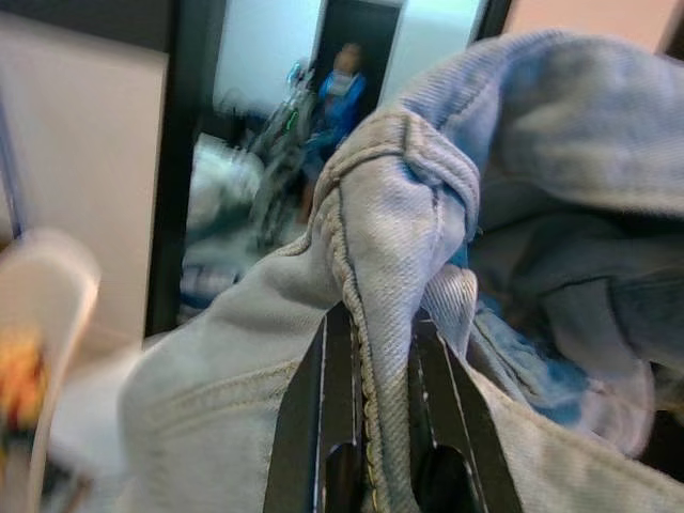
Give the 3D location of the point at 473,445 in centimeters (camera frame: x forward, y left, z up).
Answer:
(6.8, -2.1, -3.0)

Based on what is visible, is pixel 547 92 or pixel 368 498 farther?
pixel 547 92

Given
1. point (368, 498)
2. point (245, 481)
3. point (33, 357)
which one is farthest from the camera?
point (33, 357)

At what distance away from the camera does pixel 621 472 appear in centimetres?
8.4

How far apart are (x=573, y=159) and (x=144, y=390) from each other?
0.477 ft

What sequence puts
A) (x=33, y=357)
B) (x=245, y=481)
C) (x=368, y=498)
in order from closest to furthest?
1. (x=368, y=498)
2. (x=245, y=481)
3. (x=33, y=357)

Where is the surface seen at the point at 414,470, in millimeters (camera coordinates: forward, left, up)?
(73, -12, -36)

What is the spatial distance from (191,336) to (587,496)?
0.384 ft

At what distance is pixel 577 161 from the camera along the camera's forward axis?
118 millimetres

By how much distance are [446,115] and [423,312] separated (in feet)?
0.177

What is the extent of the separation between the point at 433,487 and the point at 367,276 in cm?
4.0

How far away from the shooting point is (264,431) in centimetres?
10.7

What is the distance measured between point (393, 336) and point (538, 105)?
0.279ft

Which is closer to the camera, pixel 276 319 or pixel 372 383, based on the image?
pixel 372 383

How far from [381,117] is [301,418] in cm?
7.5

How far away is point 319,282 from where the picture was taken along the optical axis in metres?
0.113

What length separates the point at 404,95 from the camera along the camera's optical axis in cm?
11.2

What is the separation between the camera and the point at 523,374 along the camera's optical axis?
0.470 ft

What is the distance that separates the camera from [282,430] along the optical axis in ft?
0.238

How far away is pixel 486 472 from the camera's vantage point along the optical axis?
0.212 ft

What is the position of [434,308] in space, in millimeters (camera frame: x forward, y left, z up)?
(109, -23, -13)

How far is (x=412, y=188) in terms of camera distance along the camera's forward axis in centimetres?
9.8

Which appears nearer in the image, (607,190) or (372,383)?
(372,383)
